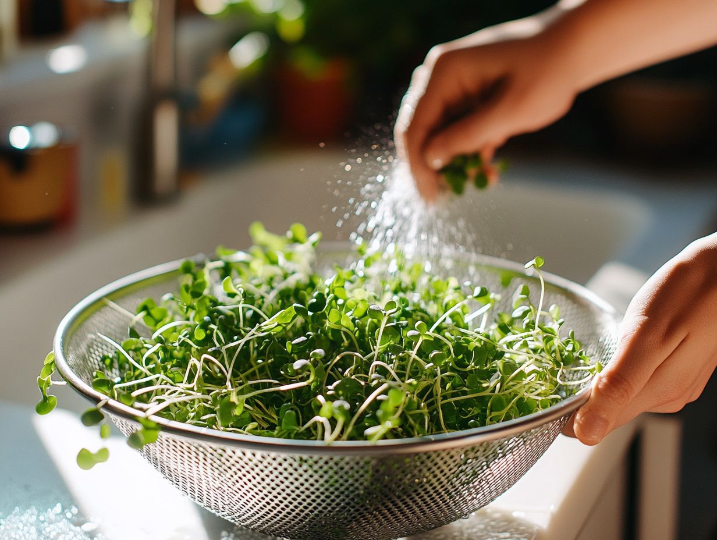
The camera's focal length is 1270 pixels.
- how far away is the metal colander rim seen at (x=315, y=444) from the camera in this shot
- That's 64.6 cm.
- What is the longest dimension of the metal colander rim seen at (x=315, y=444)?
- I'd guess 28.0 cm.
